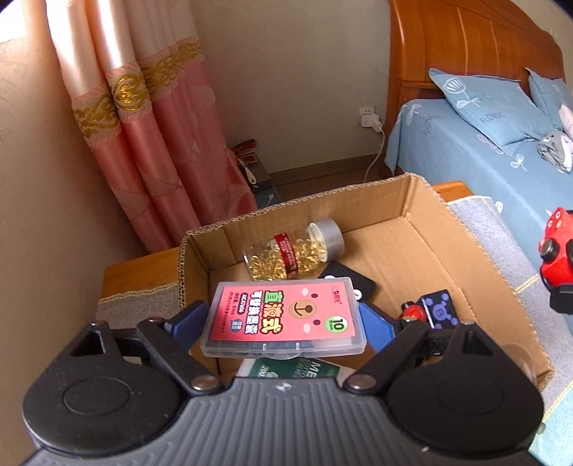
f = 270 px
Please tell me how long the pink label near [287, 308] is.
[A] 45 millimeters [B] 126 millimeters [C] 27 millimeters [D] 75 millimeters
[D] 75 millimeters
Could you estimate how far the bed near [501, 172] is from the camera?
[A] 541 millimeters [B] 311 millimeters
[A] 541 millimeters
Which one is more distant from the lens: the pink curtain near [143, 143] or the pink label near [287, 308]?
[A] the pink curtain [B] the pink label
[A] the pink curtain
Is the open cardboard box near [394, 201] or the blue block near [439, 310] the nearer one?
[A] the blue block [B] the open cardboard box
[A] the blue block
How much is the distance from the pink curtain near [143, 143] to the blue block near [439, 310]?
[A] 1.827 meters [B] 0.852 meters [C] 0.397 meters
[C] 0.397 meters
